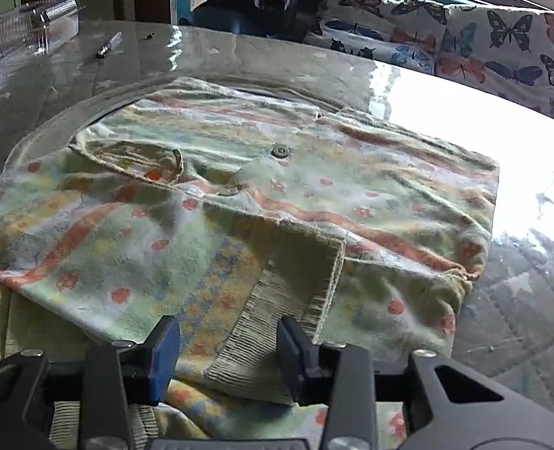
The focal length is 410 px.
**Question:** pen visible? Write 1 for yes and 0 for no.
**Answer:** 1

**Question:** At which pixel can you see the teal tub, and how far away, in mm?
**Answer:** teal tub not visible

**Question:** Depth reading at the surface at (213, 427)? Report lengths in mm. Number only.
**Answer:** 136

